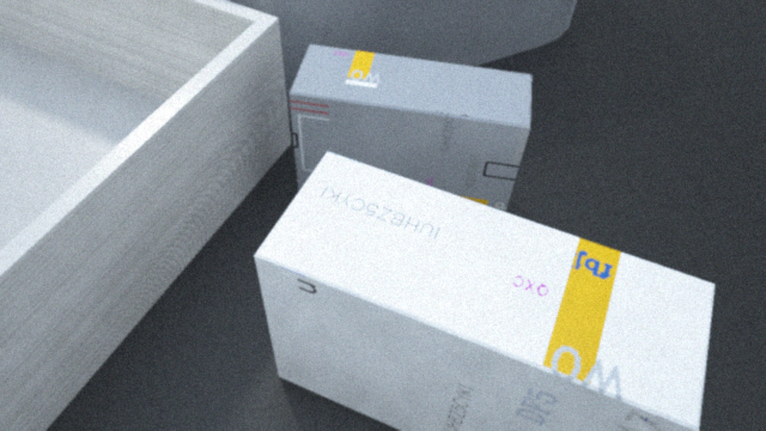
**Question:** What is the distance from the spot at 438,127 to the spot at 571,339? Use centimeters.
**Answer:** 11 cm

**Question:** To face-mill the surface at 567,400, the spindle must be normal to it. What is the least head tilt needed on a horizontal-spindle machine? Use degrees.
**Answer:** 0 deg

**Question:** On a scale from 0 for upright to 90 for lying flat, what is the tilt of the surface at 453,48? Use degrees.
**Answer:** 0 deg

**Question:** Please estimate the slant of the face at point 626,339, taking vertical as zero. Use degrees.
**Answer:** 90 deg

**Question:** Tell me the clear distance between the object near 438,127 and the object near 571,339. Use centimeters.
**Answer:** 4 cm

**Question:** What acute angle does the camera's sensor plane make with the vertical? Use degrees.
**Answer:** 51 deg

